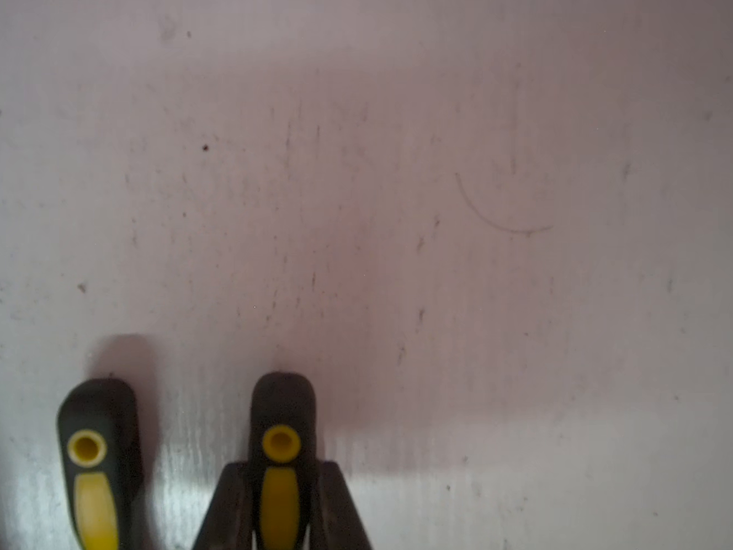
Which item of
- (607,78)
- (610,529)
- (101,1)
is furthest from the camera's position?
(610,529)

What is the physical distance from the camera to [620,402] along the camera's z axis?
12.5cm

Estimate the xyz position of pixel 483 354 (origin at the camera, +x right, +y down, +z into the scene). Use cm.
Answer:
(3.0, 2.0, 11.1)

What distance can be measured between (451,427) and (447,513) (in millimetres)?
25

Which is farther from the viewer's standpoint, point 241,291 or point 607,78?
point 607,78

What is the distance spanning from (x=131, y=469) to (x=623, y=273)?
0.139m

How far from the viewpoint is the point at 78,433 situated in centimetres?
7.0

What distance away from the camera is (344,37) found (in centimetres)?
8.9

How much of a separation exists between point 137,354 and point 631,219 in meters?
0.135

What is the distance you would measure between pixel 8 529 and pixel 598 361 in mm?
167

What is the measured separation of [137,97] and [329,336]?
72 mm

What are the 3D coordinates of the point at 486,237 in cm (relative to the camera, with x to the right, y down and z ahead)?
(3.0, -0.9, 10.6)

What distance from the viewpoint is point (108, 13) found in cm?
7.3

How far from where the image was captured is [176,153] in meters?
0.081

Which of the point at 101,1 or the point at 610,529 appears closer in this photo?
the point at 101,1

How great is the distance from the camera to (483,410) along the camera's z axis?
0.113 metres

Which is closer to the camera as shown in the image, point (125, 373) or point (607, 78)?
point (125, 373)

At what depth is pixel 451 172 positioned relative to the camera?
0.332 ft

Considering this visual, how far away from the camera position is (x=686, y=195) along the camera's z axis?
0.121 m

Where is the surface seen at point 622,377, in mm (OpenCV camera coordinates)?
(71, 27, 124)

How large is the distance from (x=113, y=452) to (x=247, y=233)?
0.056m

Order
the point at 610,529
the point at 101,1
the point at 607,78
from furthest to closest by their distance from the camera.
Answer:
the point at 610,529
the point at 607,78
the point at 101,1

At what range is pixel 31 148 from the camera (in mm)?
71
